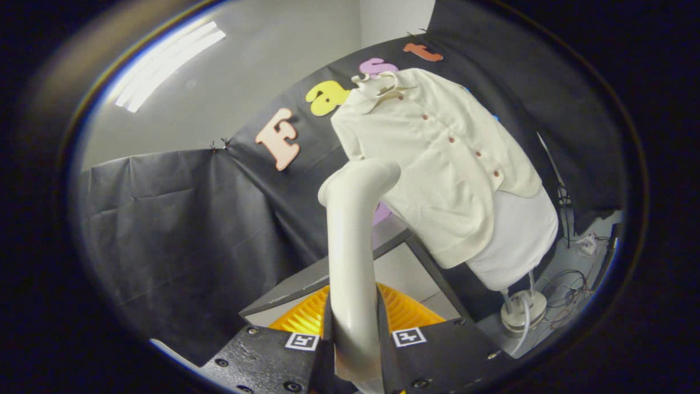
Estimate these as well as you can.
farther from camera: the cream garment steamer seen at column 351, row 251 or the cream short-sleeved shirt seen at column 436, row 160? The cream short-sleeved shirt is further away.
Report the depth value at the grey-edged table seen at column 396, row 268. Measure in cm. I'd estimate 27.9 cm.
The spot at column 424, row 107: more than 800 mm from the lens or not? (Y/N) N
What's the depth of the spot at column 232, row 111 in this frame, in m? Close to 1.074 m.
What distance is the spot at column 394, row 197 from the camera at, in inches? The camera is 17.2 in from the spot at column 394, row 197.
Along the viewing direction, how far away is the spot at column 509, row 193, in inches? The camera is 13.4 in from the spot at column 509, row 193.
